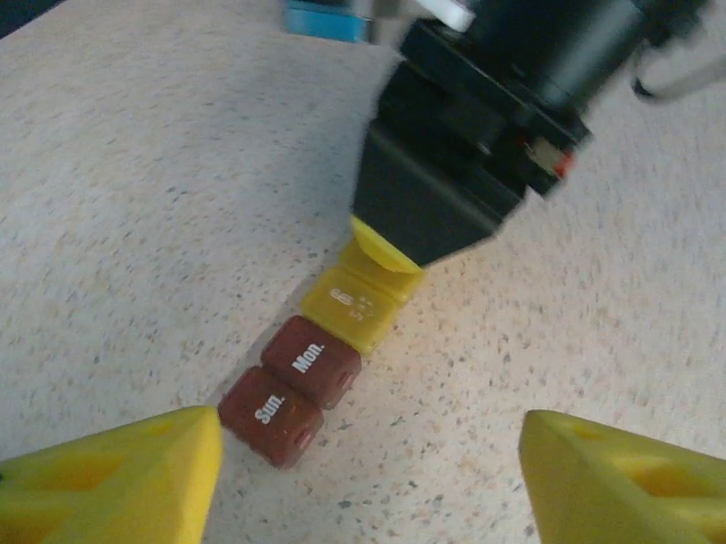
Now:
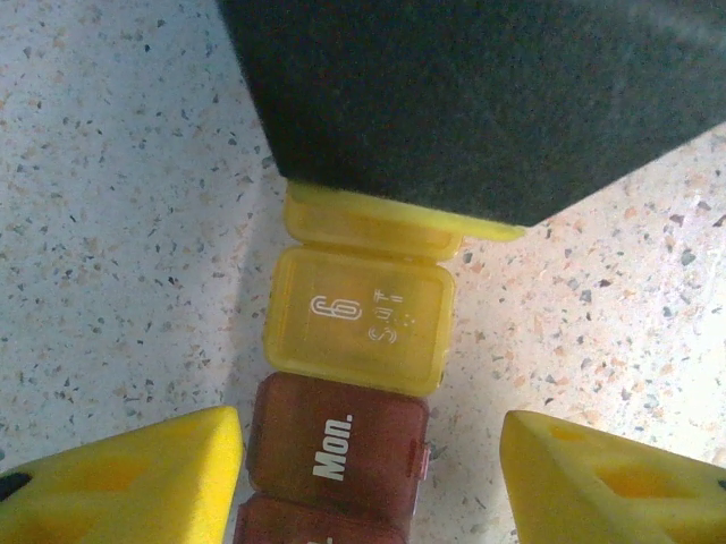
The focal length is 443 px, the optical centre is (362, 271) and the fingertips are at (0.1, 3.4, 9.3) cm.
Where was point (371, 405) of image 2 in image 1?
[335, 345]
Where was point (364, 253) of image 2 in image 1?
[364, 280]
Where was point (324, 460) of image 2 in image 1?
[301, 361]
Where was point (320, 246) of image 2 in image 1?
[346, 271]
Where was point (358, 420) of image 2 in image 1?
[326, 349]
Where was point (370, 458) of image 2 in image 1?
[323, 367]
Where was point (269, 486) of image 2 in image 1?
[268, 363]
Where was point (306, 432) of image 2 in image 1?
[299, 345]
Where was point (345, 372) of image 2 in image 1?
[331, 326]
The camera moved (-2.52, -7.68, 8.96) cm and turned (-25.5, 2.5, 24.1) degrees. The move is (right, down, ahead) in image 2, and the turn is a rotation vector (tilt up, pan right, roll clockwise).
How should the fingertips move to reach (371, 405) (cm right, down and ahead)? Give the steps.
Match in image 1: (335, 345)
Lens distortion: small
With the camera's turn undone = (335, 345) rotated by (25.5, -2.5, -24.1) degrees = (306, 159)
Parallax in y = 159 - 405 = -246 px
Pixels from centre = 159 - 271 = -112 px
Depth = (focal length * move down - pixels from centre * move ahead) / parallax = (443 * (-7.68) - (-112) * 8.96) / (-246) = (-3402.24 - (-1003.52)) / (-246) = -2398.72 / (-246) = 9.8 cm
Right of the camera = (x - centre x) * depth / focal length = (371 - 362) * 9.8 / 443 = 0.2 cm
Down from the camera = (y - centre y) * depth / focal length = (405 - 271) * 9.8 / 443 = 3.0 cm
From the fingertips = (right, down, depth) - fingertips = (0.2, 3.0, 9.8) - (0.1, 3.4, 9.3) = (0.1, -0.4, 0.5) cm
Would closing now pinch that exact spot? maybe
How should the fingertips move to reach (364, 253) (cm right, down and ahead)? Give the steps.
Match in image 1: (364, 280)
Lens distortion: small
With the camera's turn undone = (364, 280) rotated by (25.5, -2.5, -24.1) degrees = (304, 80)
Parallax in y = 80 - 253 = -173 px
Pixels from centre = 80 - 271 = -191 px
Depth = (focal length * move down - pixels from centre * move ahead) / parallax = (443 * (-7.68) - (-191) * 8.96) / (-173) = (-3402.24 - (-1711.36)) / (-173) = -1690.88 / (-173) = 9.8 cm
Right of the camera = (x - centre x) * depth / focal length = (364 - 362) * 9.8 / 443 = 0.0 cm
Down from the camera = (y - centre y) * depth / focal length = (253 - 271) * 9.8 / 443 = -0.4 cm
From the fingertips = (right, down, depth) - fingertips = (0.0, -0.4, 9.8) - (0.1, 3.4, 9.3) = (-0.1, -3.8, 0.5) cm
Would closing now pinch that exact spot? no
